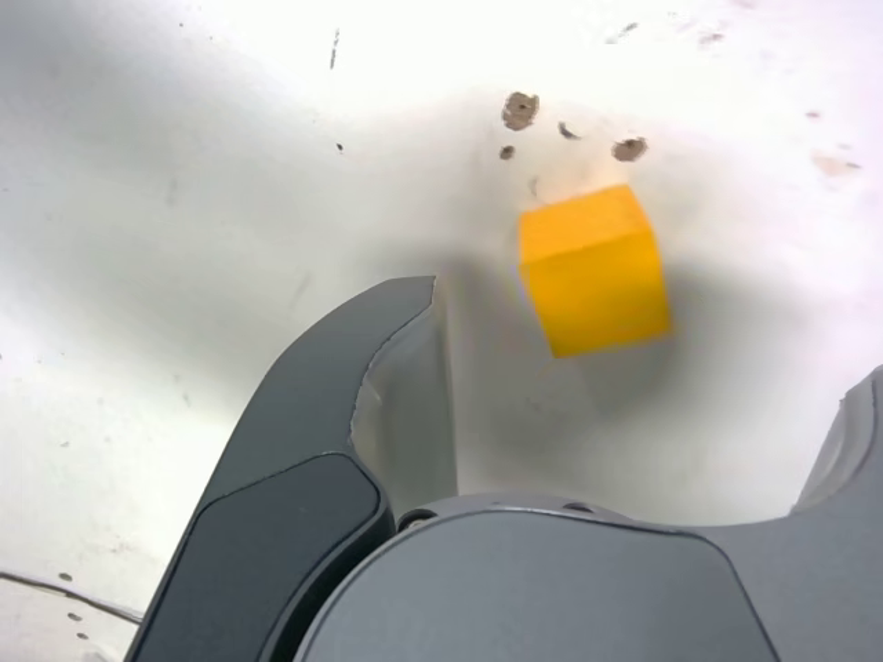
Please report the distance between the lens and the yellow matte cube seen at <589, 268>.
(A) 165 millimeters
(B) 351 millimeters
A
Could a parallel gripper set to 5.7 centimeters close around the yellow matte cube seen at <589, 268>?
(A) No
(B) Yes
B
